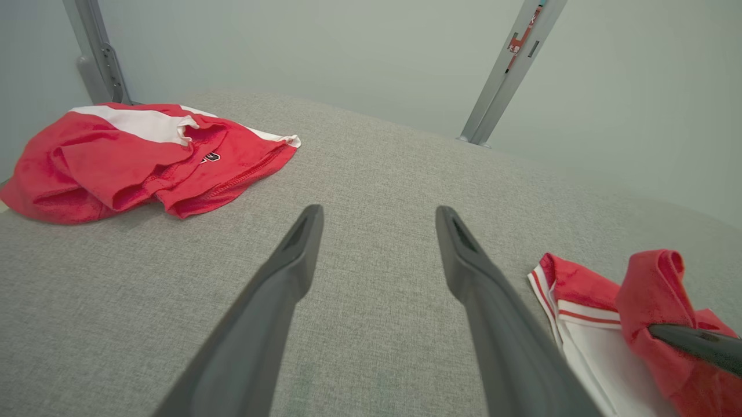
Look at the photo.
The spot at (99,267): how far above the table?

Around 0.0 cm.

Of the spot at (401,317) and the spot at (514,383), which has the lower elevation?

The spot at (401,317).

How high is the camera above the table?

Around 20.6 cm.

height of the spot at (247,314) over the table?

Around 13.6 cm.

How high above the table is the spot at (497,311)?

Around 14.8 cm.

